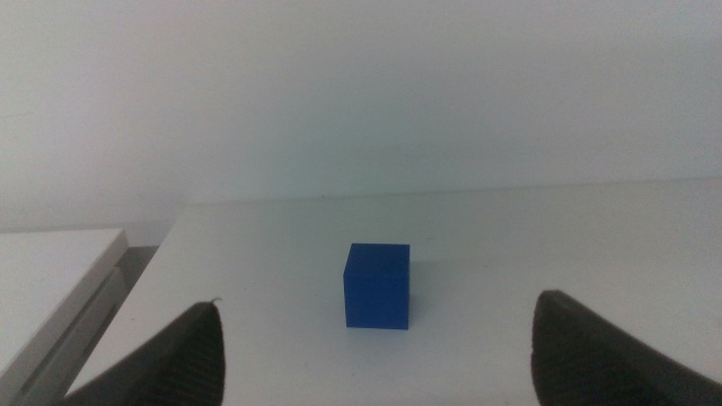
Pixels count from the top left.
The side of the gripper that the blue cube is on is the right.
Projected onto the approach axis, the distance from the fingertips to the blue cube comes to 24.6 centimetres.
